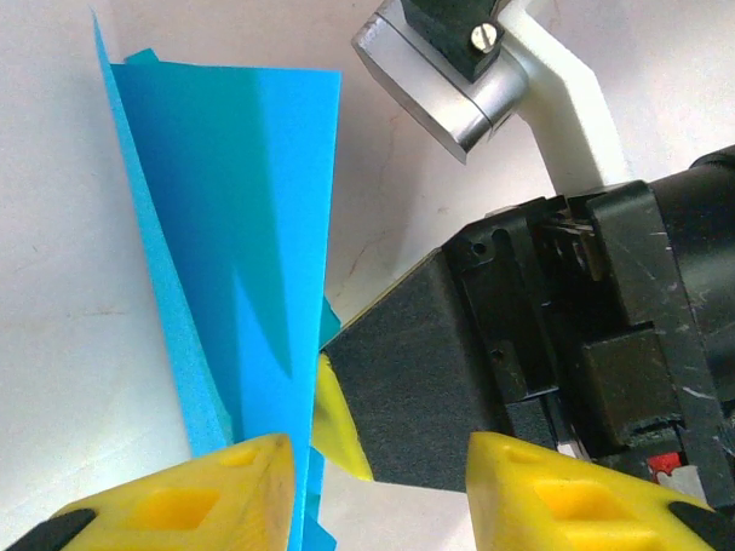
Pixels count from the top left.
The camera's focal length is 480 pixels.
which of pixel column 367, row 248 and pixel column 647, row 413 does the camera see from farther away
pixel column 367, row 248

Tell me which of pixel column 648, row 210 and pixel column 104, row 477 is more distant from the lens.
pixel column 104, row 477

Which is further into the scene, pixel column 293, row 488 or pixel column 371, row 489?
pixel column 371, row 489

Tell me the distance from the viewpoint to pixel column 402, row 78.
10.5 cm

